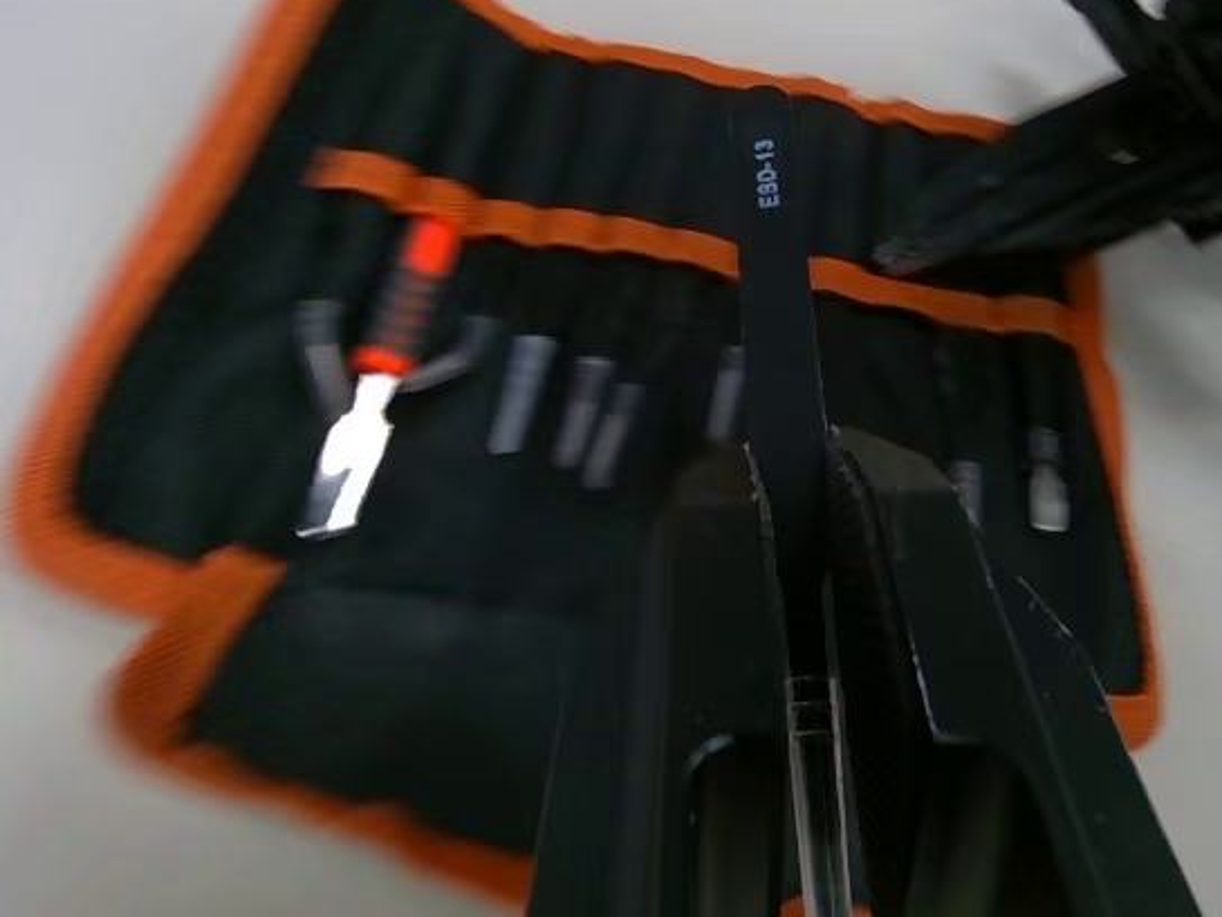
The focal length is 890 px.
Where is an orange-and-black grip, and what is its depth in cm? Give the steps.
Location: (431, 245)
Edges: (382, 287), (431, 309)
Apparent size = √((431 - 382)² + (309 - 287)²) = 54 px
Real size ≈ 1.1 cm
Distance from the camera = focal length · real size / apparent size = 890 · 1.1 / 54 = 18.1 cm
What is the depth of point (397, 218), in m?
0.193
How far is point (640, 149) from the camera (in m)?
0.218
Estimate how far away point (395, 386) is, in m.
0.175
